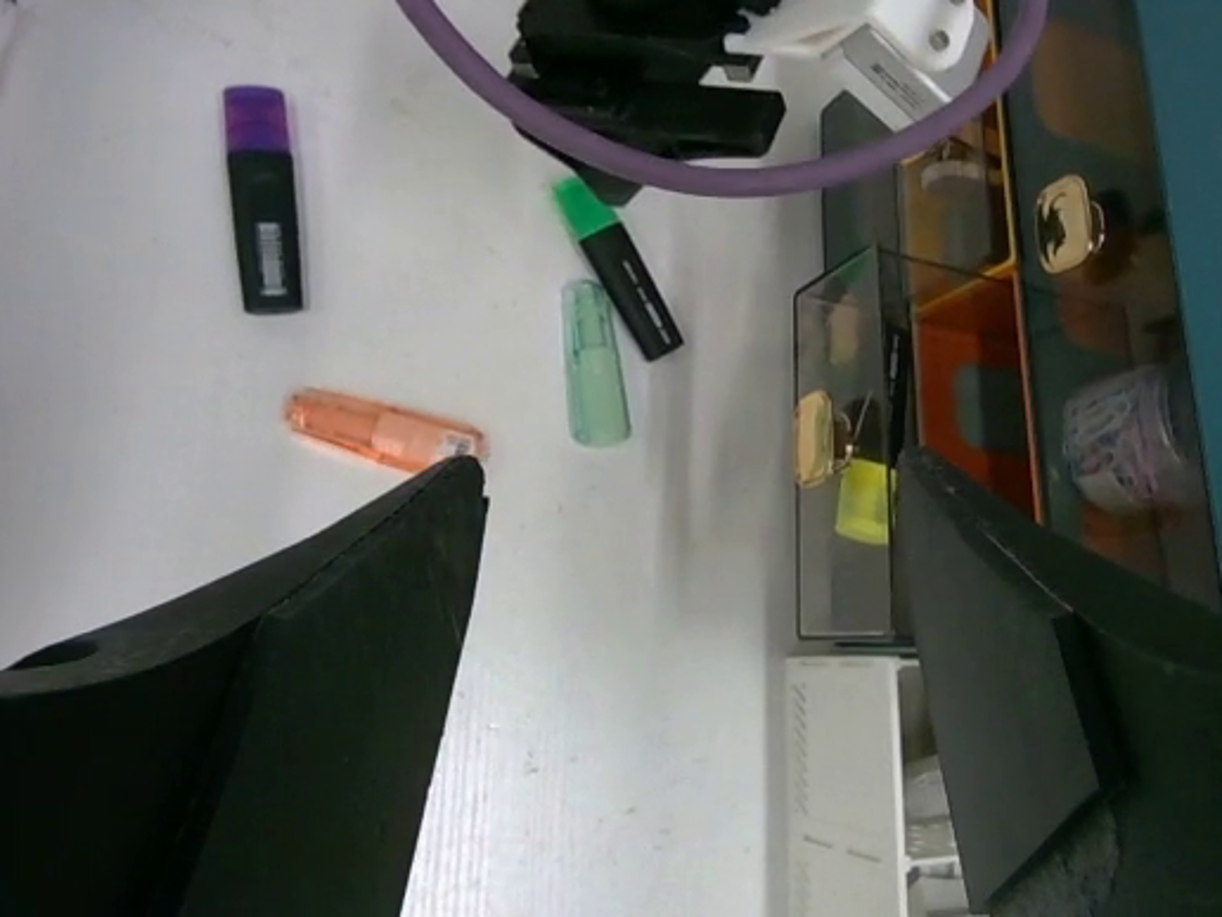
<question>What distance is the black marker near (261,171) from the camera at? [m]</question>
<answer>0.410</answer>
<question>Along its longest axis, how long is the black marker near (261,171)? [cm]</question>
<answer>10.4</answer>
